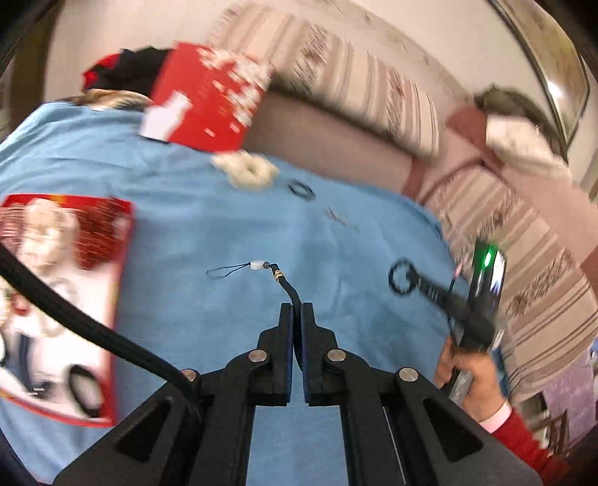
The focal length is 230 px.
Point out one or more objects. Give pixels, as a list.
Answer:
- black cable (75,321)
- open red box (93,305)
- corded strap (261,267)

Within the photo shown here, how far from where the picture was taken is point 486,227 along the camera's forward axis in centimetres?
52.4

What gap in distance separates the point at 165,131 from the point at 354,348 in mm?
537

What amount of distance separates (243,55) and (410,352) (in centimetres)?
65.1

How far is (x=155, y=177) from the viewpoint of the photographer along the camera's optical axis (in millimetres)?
323

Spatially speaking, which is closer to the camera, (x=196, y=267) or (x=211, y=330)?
(x=211, y=330)

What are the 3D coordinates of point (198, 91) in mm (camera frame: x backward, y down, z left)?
(-366, -330, 208)

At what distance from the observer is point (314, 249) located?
0.37m

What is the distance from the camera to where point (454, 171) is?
661 mm

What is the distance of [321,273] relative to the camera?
1.141ft

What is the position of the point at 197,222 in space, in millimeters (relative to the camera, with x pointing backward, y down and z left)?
(-301, -37, 140)

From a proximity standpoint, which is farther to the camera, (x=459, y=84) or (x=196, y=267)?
(x=459, y=84)

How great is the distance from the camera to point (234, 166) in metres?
0.38

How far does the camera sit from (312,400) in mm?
60

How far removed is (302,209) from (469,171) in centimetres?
66.6

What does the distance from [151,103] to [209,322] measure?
0.47 meters

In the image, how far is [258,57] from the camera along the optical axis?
38.5cm

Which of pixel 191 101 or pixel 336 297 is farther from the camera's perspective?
pixel 191 101
